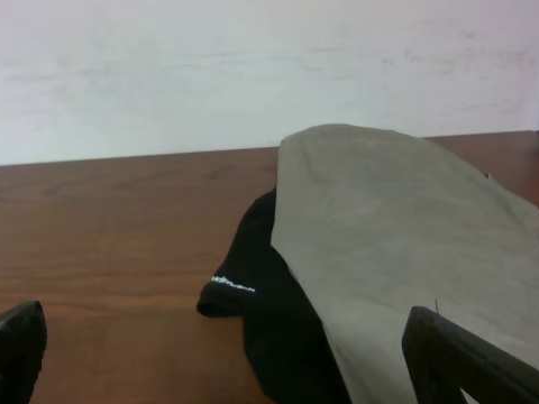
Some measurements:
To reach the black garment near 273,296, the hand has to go right.
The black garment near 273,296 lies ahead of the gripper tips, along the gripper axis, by 169 millimeters.
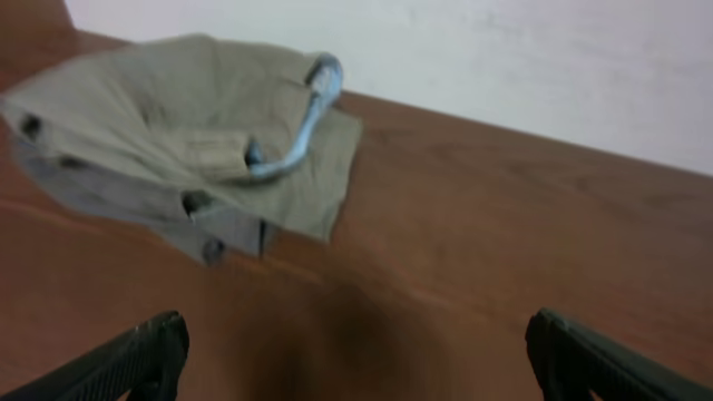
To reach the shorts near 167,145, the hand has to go left.
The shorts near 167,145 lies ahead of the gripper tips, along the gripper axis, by 214 millimeters.
